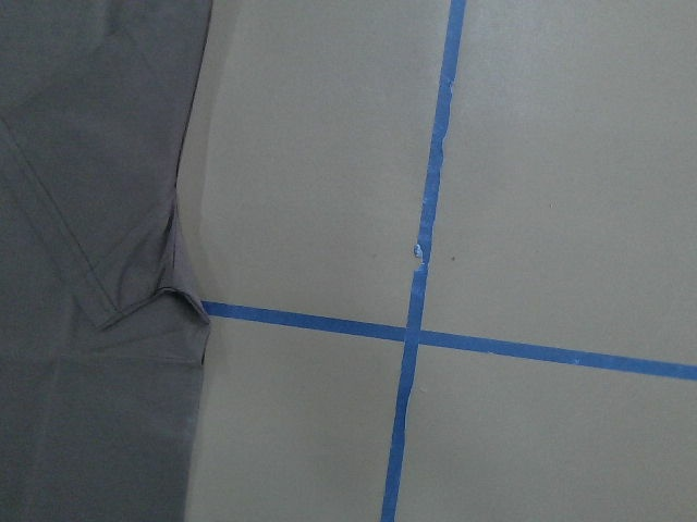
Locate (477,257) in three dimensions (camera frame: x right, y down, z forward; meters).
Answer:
(0.088, -0.002, 0.348)

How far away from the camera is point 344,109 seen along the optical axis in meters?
0.354

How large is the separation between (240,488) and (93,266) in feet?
0.629

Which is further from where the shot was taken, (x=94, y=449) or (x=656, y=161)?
(x=94, y=449)

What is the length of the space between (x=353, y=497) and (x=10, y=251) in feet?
1.008

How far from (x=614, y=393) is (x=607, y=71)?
21.9 cm

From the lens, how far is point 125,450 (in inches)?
14.37

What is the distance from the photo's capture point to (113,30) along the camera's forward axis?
1.198 ft

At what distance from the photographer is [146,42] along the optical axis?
0.363m

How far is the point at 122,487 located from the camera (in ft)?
1.199

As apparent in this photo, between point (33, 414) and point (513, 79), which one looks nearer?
point (513, 79)

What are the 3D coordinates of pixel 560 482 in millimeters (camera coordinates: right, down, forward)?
(144, 153, 345)

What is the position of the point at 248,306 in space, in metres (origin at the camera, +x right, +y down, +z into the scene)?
(-0.072, 0.033, 0.360)

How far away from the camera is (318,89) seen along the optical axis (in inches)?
14.00

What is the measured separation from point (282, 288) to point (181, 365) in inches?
3.61

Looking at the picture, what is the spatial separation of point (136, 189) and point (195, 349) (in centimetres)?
12.2

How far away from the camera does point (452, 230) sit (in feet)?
1.145

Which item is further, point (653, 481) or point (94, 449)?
point (94, 449)

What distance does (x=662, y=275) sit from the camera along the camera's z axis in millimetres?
339

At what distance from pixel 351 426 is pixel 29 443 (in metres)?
0.238

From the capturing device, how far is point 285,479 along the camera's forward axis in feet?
1.176
